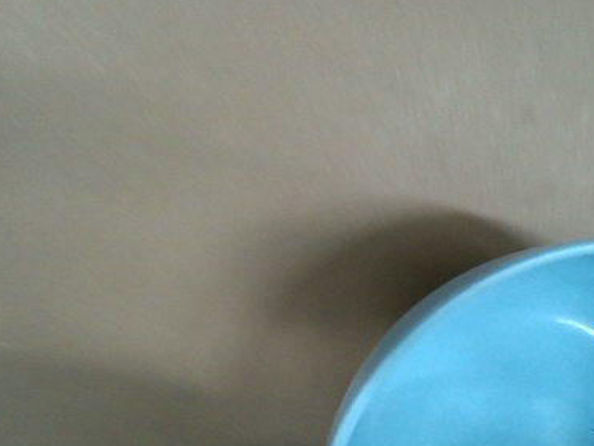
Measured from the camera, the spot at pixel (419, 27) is 16.5 centimetres away.
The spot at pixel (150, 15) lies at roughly 16.1 centimetres from the camera.
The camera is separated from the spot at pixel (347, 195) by 17.0 centimetres.
